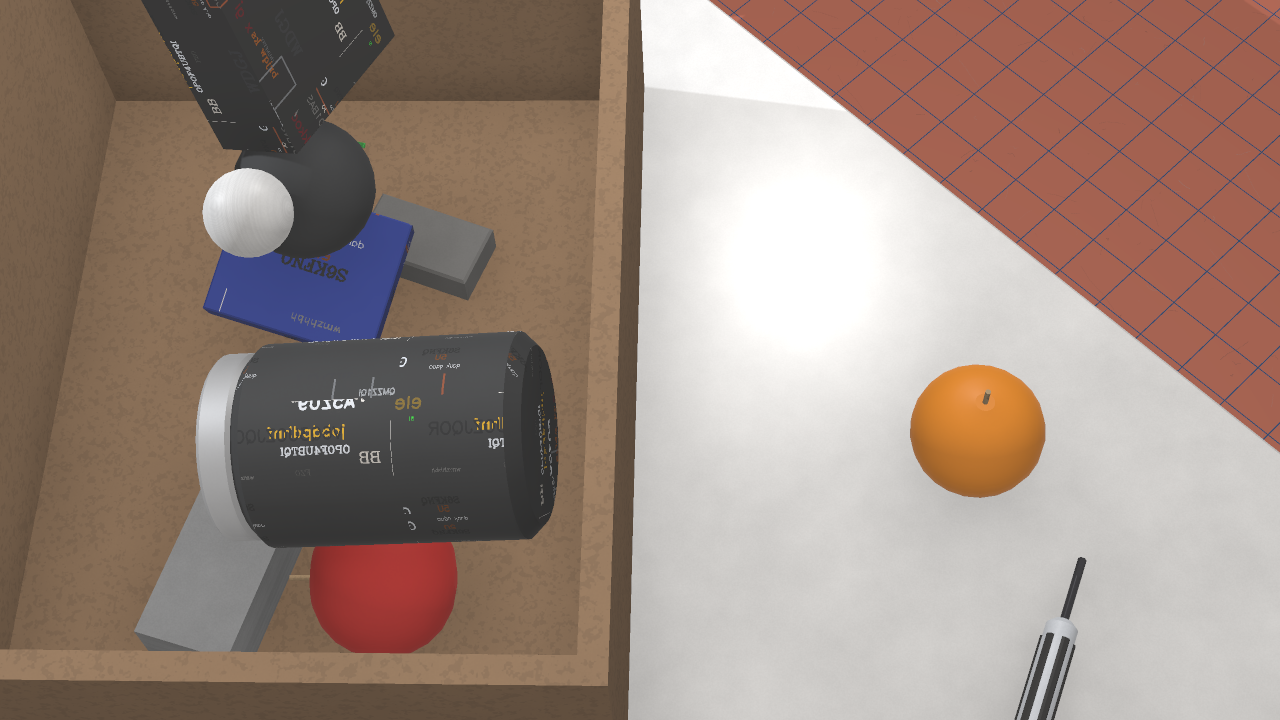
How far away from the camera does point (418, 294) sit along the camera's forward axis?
960mm

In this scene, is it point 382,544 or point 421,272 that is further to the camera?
point 421,272

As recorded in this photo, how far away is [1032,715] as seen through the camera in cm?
83.0

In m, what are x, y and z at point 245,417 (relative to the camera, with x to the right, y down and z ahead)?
(-0.160, 0.023, 0.763)

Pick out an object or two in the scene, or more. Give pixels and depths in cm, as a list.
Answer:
- ball (248, 212): 82.0 cm
- block (441, 247): 95.1 cm

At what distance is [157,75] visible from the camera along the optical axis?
1005 millimetres

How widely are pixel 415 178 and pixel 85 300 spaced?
0.181 metres

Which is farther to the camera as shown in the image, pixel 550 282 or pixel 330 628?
pixel 550 282

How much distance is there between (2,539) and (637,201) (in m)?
0.341

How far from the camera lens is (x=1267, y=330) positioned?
1.672 m

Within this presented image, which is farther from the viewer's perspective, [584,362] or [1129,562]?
[584,362]

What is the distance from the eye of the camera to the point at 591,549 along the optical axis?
70.7 centimetres

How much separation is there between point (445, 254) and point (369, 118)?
4.42 inches

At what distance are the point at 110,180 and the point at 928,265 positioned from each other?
434mm

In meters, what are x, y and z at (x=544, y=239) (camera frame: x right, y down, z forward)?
(-0.049, -0.062, 0.974)

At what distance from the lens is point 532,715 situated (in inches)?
28.02

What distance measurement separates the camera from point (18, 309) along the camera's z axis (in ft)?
2.895

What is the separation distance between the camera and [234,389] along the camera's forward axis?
2.547 ft
